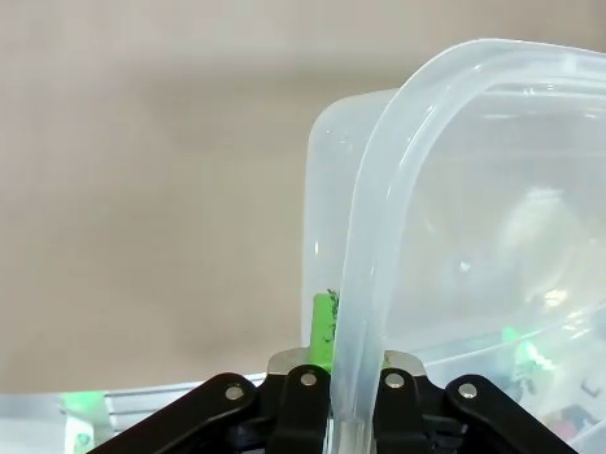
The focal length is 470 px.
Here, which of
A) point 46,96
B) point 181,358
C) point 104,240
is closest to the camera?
point 46,96

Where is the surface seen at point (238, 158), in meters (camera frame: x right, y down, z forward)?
(-0.049, -0.051, 0.350)

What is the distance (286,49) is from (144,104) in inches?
4.40

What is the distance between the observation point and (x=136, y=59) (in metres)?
0.305

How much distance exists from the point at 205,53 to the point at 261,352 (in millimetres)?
255

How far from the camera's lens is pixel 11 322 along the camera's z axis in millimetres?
331

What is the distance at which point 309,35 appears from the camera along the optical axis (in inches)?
13.24

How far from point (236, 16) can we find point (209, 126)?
8.4 cm

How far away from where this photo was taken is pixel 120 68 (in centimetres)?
30.3

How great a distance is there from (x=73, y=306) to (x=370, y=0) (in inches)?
13.38

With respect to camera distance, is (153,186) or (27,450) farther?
(27,450)

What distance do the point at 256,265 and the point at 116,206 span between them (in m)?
0.121

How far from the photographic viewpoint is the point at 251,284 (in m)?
0.385

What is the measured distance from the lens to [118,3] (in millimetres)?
288

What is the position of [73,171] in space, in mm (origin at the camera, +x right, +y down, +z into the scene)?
(-168, -39, 315)

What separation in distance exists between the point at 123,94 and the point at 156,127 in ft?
0.113

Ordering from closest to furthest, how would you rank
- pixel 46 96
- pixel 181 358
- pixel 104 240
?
pixel 46 96 → pixel 104 240 → pixel 181 358

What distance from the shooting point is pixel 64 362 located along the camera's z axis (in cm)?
35.5

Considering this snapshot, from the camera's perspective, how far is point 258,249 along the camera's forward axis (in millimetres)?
378

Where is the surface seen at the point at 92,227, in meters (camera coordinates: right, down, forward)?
(-0.158, 0.001, 0.331)

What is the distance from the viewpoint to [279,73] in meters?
0.339

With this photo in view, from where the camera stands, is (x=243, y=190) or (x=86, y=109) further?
(x=243, y=190)
